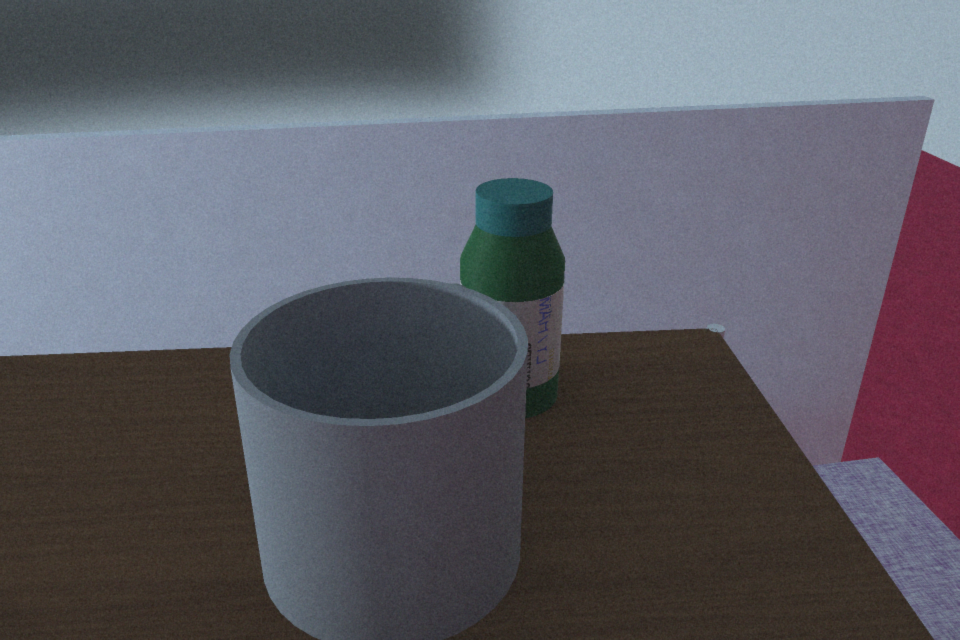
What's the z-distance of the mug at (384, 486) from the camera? 21.8 cm
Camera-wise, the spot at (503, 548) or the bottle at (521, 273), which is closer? the spot at (503, 548)
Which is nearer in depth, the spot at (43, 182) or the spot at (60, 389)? the spot at (60, 389)
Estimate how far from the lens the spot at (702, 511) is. 30.1 cm
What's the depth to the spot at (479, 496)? 23.3 cm
